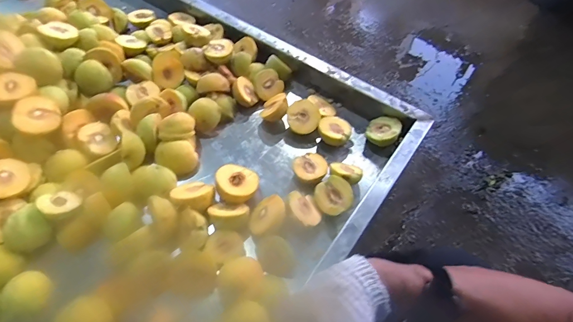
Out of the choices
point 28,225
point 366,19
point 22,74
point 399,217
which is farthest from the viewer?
point 366,19

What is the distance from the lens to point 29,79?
553mm

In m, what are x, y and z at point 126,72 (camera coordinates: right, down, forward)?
(-0.314, -0.173, 0.667)

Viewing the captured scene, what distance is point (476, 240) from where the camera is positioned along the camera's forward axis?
0.971 metres

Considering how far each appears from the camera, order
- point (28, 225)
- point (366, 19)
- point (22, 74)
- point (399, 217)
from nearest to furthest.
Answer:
point (28, 225), point (22, 74), point (399, 217), point (366, 19)

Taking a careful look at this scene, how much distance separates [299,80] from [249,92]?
131mm

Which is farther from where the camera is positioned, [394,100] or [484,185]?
[484,185]

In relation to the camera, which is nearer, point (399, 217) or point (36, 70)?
point (36, 70)

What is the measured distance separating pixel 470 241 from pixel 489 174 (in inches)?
10.04

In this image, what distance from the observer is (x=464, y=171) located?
1.096 metres

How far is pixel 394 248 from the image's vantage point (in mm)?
949

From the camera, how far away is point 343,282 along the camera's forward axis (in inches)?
12.05

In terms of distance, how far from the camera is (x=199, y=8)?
764 mm

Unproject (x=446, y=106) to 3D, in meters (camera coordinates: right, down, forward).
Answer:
(0.612, -0.208, 1.308)

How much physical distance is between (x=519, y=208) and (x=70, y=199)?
1138mm

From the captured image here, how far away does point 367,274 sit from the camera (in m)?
0.313

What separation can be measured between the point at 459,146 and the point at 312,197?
2.843 ft

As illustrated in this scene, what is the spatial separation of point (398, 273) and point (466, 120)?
1.156 m

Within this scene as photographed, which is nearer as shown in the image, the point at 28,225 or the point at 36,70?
the point at 28,225

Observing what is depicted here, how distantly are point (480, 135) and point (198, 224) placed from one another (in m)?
1.175

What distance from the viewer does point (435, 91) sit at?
1.334 metres

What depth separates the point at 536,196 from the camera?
1.023 m

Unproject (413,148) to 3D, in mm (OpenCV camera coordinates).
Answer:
(207, -20, 554)
